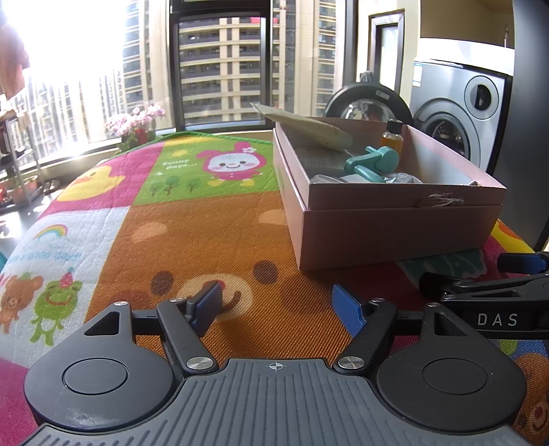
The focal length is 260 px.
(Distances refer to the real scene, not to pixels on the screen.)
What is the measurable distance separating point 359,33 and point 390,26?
395mm

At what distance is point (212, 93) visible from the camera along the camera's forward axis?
5.612ft

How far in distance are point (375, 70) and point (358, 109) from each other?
0.614 m

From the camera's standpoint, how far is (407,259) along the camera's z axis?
19.1 centimetres

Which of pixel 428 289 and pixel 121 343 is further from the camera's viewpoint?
pixel 428 289

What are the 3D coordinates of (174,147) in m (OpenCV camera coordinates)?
(-0.175, -0.138, 0.408)

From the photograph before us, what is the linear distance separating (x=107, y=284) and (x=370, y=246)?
0.654 feet

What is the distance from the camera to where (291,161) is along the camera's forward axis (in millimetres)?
194

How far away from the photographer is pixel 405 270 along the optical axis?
18.2 cm

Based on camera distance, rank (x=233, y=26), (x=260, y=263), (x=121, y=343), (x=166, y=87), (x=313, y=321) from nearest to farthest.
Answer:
(x=121, y=343) < (x=313, y=321) < (x=260, y=263) < (x=233, y=26) < (x=166, y=87)

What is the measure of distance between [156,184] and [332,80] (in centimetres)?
201.7

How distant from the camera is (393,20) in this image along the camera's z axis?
1.097 meters

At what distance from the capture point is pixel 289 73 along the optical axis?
1.728 metres

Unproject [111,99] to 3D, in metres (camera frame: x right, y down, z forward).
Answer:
(-1.315, -1.024, 1.567)

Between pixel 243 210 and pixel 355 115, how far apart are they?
124.1 cm

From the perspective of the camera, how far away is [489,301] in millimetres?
93

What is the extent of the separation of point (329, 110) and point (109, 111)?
5.602ft

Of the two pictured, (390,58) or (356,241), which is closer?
(356,241)

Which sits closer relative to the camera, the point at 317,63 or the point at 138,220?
the point at 138,220

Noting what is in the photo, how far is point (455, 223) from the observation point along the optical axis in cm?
17.2

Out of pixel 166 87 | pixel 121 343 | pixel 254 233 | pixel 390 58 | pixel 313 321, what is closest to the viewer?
pixel 121 343

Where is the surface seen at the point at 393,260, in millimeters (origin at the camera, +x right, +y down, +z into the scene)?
(94, 27, 187)

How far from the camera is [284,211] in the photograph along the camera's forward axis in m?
0.247
